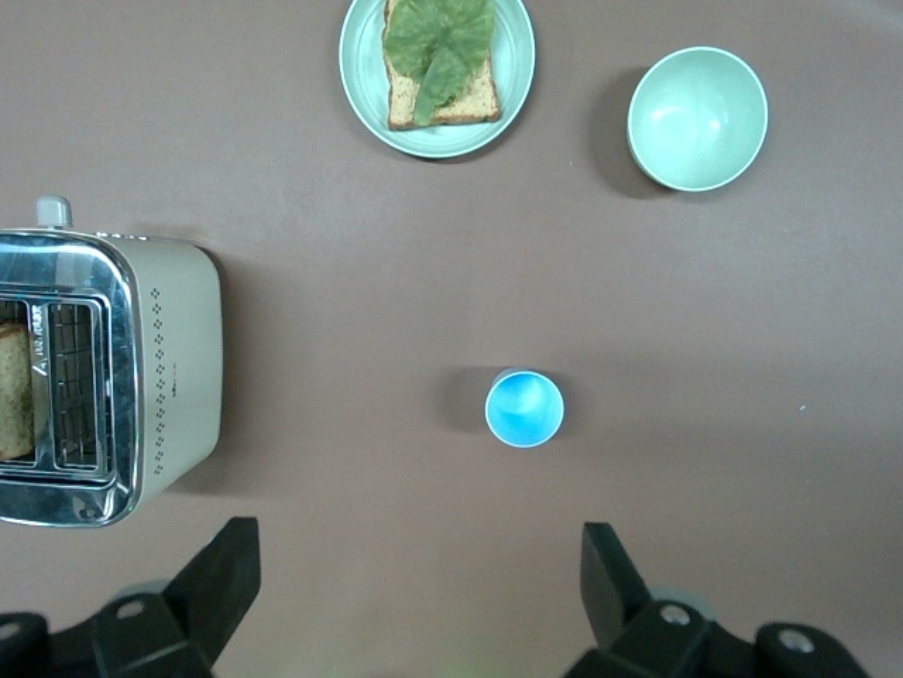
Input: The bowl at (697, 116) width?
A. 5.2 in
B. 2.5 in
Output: A. 5.2 in
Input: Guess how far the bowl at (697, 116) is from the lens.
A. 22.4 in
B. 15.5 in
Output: A. 22.4 in
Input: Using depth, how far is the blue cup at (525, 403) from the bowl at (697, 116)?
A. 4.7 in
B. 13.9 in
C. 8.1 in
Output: B. 13.9 in
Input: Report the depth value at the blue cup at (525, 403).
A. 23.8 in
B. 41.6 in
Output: A. 23.8 in
